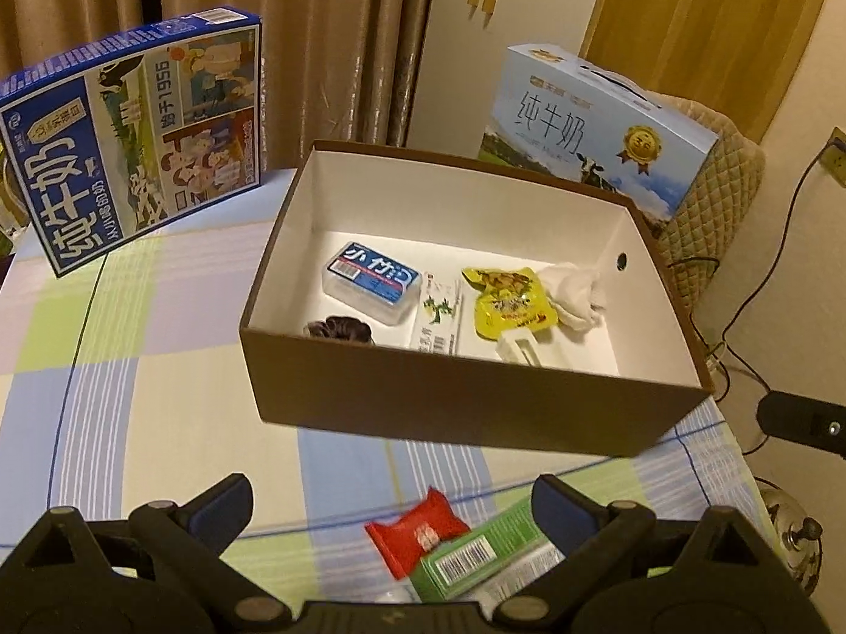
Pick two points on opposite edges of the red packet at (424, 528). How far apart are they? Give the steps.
True size ~ 6.0 cm
Edge pixels: (381, 554), (453, 511)
Apparent size = sqrt((453 - 381)**2 + (554 - 511)**2) = 84 px
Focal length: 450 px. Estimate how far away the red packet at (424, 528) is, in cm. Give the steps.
Distance = focal length * true size / apparent size = 450 * 6.0 / 84 = 32.1 cm
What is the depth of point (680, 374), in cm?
32.3
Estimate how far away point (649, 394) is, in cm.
28.3
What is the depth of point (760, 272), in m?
0.697
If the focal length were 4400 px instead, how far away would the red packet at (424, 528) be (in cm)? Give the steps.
Distance = focal length * true size / apparent size = 4400 * 6.0 / 84 = 314.3 cm
